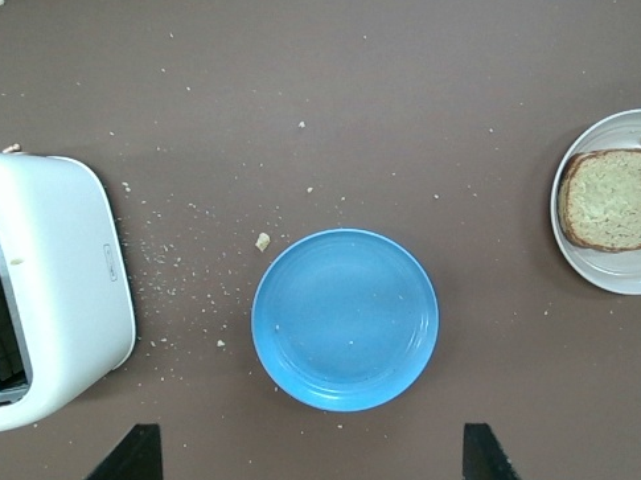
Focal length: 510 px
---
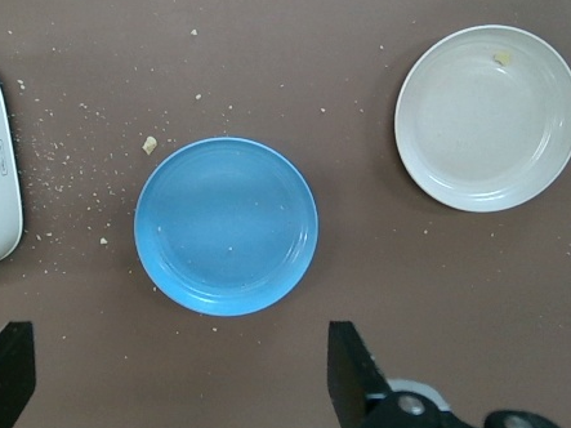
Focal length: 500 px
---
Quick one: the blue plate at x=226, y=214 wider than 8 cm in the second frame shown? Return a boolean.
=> True
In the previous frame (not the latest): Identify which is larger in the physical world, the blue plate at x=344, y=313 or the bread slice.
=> blue plate
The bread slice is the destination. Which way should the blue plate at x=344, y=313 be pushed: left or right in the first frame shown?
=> right
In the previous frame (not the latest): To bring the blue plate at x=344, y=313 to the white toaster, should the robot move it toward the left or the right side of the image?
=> left
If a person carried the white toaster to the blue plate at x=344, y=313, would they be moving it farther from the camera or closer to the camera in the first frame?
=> farther
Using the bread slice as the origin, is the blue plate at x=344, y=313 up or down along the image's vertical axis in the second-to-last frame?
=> down
